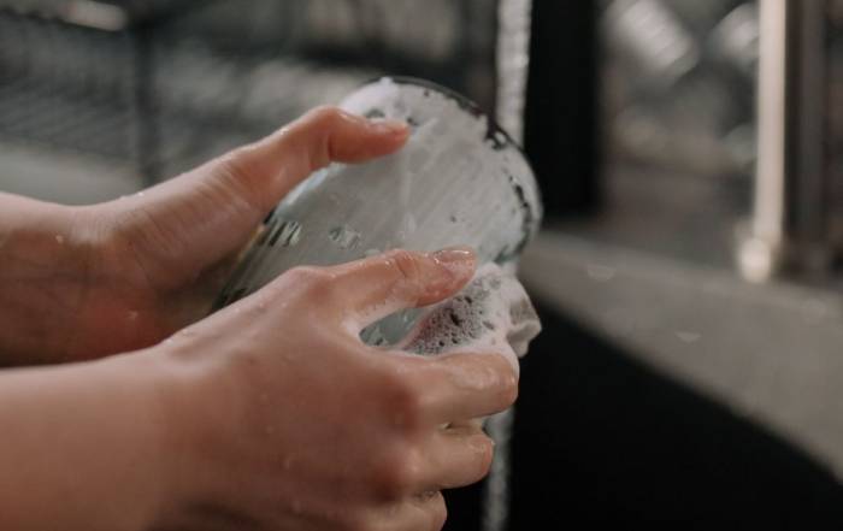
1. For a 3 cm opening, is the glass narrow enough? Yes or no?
no
